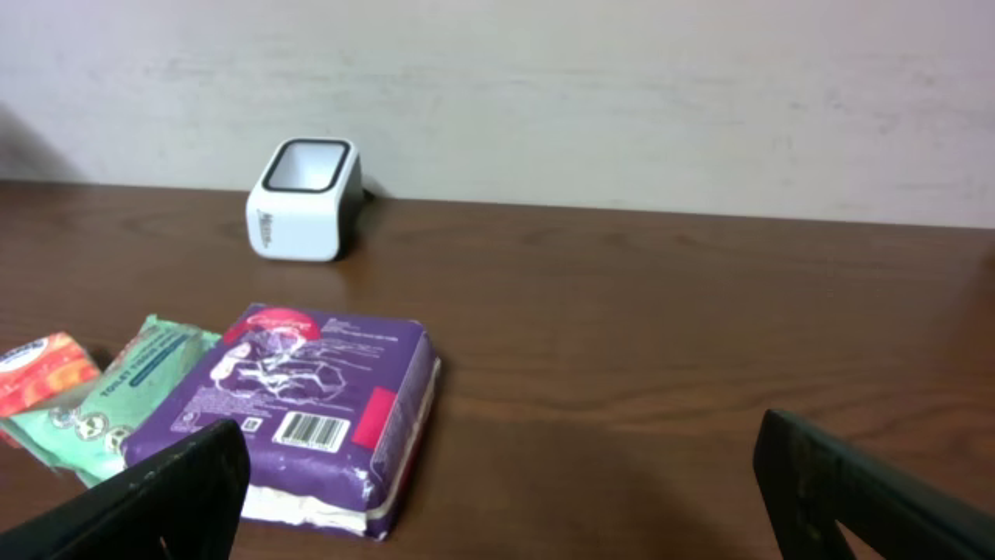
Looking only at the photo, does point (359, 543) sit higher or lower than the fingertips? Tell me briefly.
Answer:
Point (359, 543) is lower in the photo.
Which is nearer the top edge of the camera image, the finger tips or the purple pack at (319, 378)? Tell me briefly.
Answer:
The purple pack at (319, 378) is closer to the top edge than the finger tips.
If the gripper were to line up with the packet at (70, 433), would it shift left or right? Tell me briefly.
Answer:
The packet at (70, 433) is positioned to the gripper's left.
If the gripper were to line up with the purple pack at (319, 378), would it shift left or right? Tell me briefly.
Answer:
The purple pack is positioned to the gripper's left.
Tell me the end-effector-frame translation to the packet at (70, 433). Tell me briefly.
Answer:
Shift 21.5 cm left, 10.6 cm down and 12.5 cm forward.
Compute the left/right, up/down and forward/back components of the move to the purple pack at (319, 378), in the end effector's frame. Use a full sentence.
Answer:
Move the gripper 9.1 cm left, 8.5 cm down and 14.4 cm forward.
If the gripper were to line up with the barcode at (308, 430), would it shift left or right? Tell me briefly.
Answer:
The barcode at (308, 430) is positioned to the gripper's left.
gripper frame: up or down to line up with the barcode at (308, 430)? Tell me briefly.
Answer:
Go down.
